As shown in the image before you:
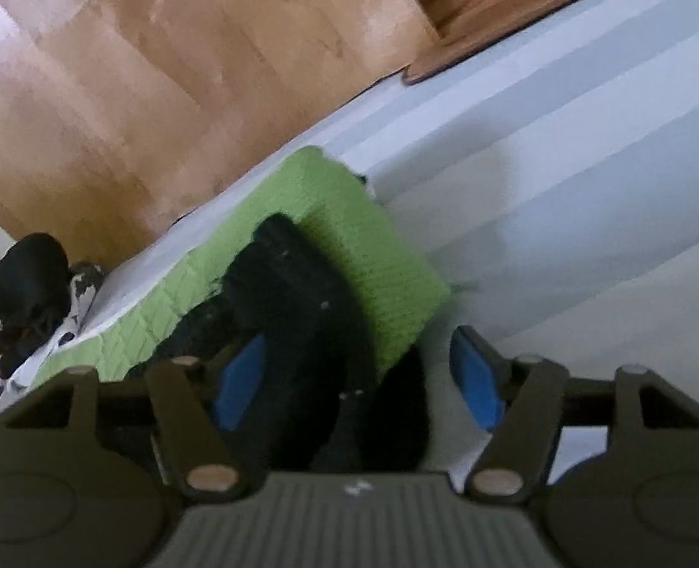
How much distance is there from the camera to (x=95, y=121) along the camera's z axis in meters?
0.590

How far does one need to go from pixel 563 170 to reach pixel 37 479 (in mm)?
209

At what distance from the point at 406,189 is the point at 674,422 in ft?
0.723

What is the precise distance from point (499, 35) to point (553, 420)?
0.359 meters

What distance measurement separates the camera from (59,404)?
0.081m

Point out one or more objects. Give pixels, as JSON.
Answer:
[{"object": "dark cloth", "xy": [302, 302]}]

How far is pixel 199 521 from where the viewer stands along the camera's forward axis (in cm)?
5.3

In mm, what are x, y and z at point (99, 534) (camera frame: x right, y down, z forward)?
(-30, 31, 48)

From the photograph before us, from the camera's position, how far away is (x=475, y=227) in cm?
21.1

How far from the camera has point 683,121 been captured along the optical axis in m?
0.157

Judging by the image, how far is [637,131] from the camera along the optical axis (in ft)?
0.570

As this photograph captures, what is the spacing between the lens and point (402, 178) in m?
0.290

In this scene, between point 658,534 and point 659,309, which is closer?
point 658,534

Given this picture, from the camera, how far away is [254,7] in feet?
1.584

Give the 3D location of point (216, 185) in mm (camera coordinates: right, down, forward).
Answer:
(-180, -130, 638)

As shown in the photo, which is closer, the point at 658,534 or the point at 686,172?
the point at 658,534

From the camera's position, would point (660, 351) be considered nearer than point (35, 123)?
Yes

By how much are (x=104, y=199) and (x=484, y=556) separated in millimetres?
750
